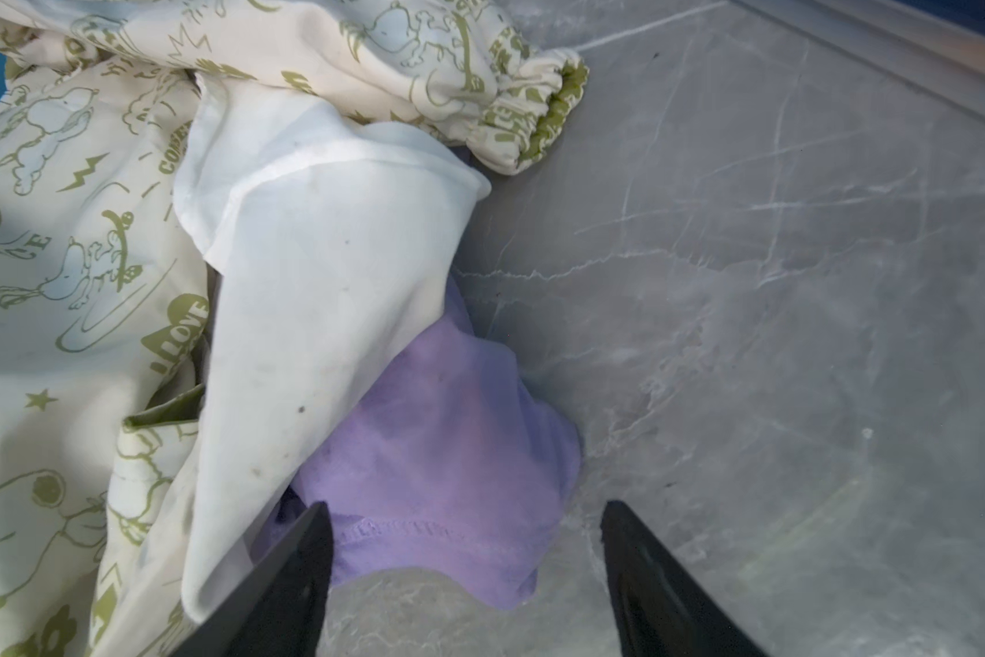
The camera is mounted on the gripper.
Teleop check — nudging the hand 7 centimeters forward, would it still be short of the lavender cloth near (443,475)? nope
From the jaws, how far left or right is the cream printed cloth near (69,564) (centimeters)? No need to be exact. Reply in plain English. Measured sideways from the fingers, the position of the cream printed cloth near (69,564) is 14 centimeters left.
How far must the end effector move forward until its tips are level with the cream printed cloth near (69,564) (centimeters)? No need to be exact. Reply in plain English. In the gripper's forward direction, the gap from the tips to the cream printed cloth near (69,564) measures 2 centimeters.
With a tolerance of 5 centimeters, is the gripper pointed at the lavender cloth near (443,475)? yep
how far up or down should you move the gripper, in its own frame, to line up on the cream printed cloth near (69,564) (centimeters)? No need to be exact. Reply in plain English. The tool-frame vertical offset from the gripper line to the cream printed cloth near (69,564) comes out to 5 centimeters down.
